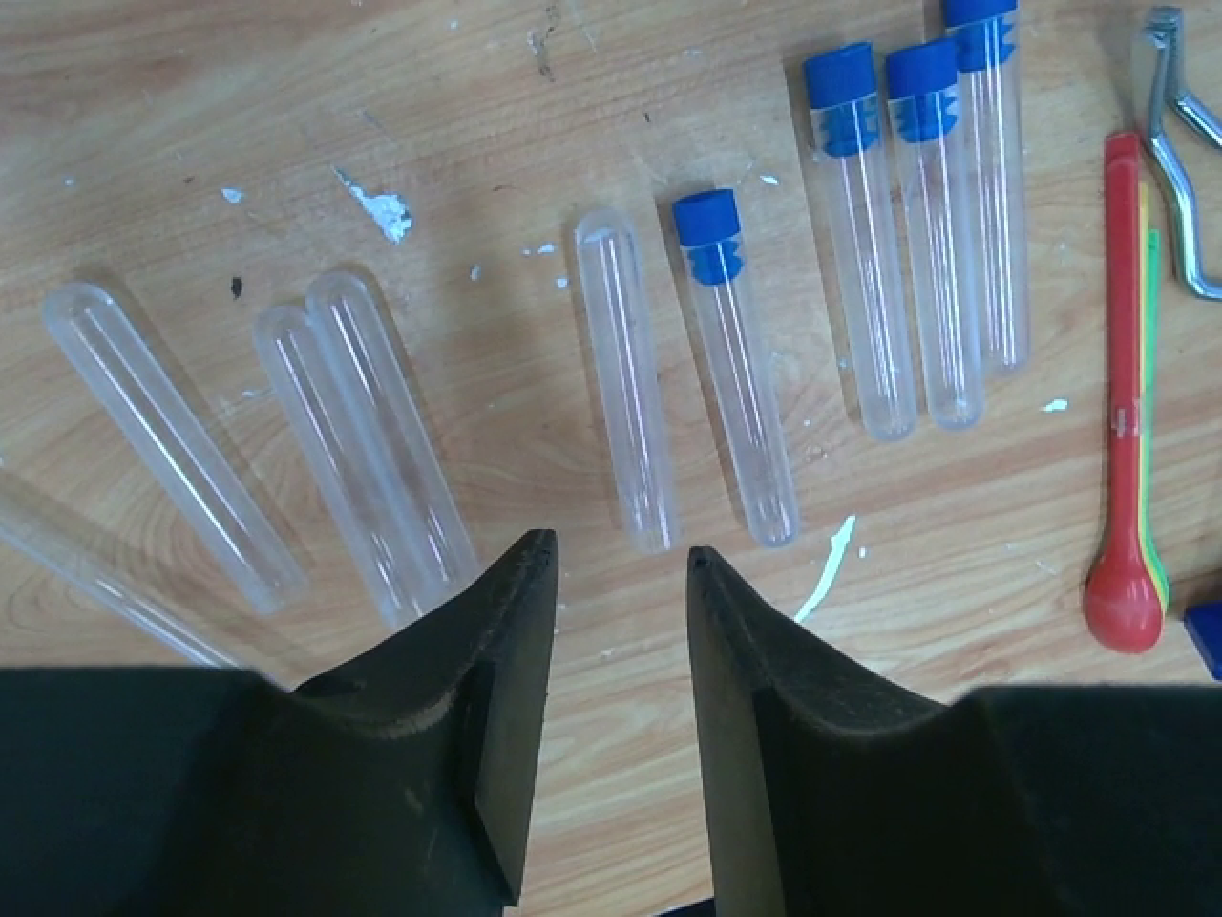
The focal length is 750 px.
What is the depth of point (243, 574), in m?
0.172
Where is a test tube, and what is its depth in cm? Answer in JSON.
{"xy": [707, 218], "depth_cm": 14.8}
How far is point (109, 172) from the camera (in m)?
0.138
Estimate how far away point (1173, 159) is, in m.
0.164
